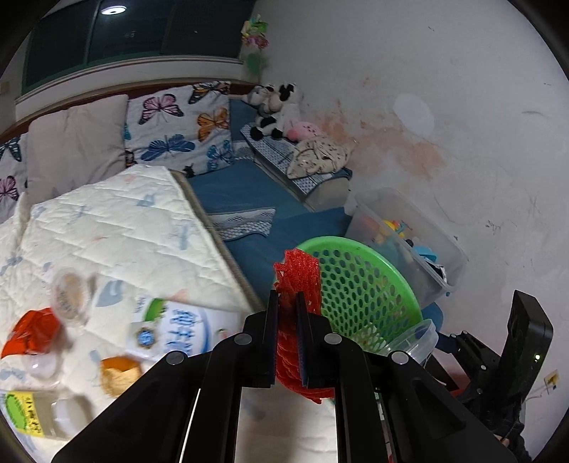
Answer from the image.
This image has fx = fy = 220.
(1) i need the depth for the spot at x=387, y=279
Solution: 380 millimetres
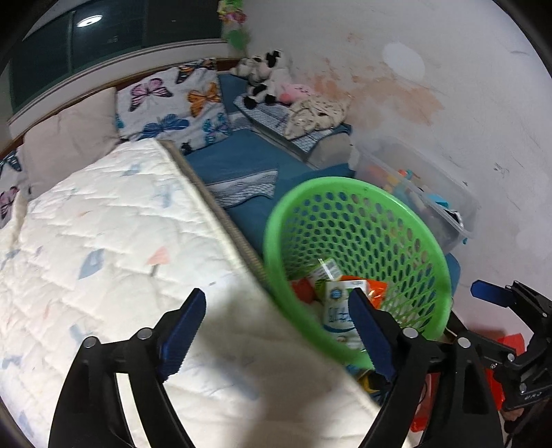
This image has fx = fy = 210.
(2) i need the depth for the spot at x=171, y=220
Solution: 237 millimetres
